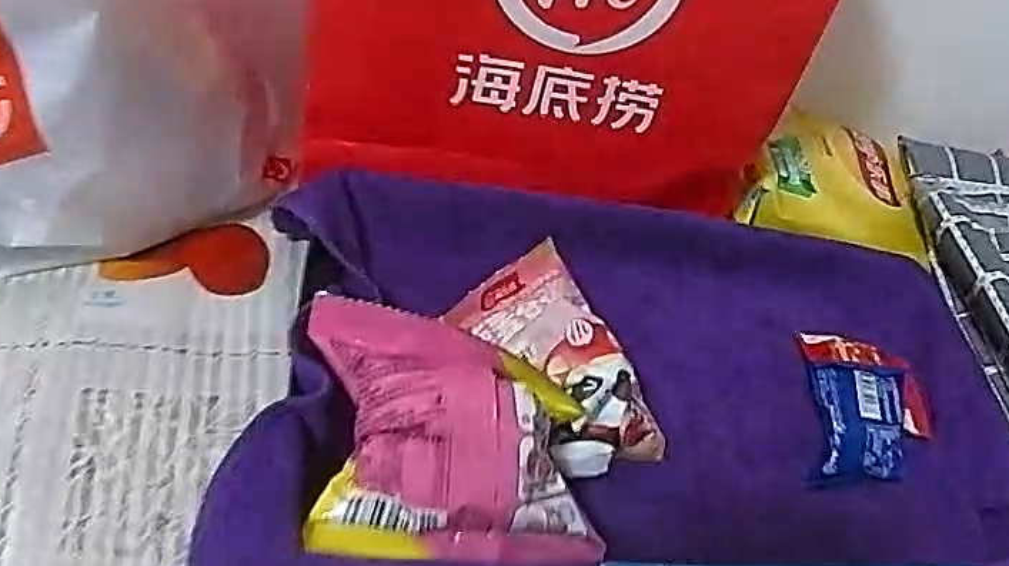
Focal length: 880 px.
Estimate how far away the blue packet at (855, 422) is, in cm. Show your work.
Physical size ≈ 5.2 cm
Edges: (854, 365), (857, 478)
Size in pixels = √((857 − 854)² + (478 − 365)²) = 113 px
Depth = focal length × physical size / size in pixels = 880 × 5.2 / 113 = 40.5 cm
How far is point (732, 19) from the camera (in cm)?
35.8
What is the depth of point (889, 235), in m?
0.490
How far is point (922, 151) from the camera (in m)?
0.515
